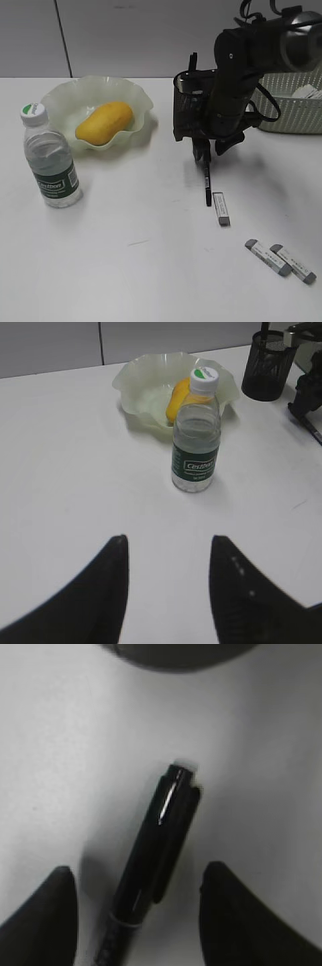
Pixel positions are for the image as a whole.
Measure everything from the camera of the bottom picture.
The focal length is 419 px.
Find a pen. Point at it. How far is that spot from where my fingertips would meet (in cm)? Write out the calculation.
Where the fingertips would meet: pixel (139, 899), depth ≈ 12.1 cm
Pen: pixel (140, 878), depth ≈ 12.5 cm
Ahead = object depth - fingertip depth = 12.5 - 12.1 = 0.4 cm
Right of the fingertips ≈ 0.0 cm
Down from the fingertips ≈ -0.5 cm
Total distance = sqrt(ahead^2 + right^2 + down^2) = sqrt(0.4^2 + 0.0^2 + (-0.5)^2) = 0.6 cm
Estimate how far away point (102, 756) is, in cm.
12.5
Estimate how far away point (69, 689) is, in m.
0.121
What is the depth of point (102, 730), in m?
0.123
